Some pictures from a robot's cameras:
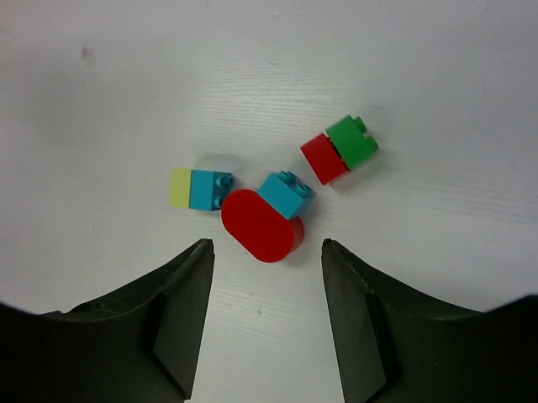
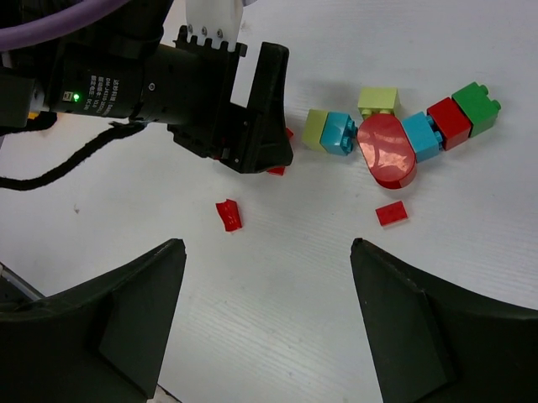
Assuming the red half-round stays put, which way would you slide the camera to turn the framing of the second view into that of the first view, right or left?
right
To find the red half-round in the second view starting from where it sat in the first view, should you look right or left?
right
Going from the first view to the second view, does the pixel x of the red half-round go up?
yes
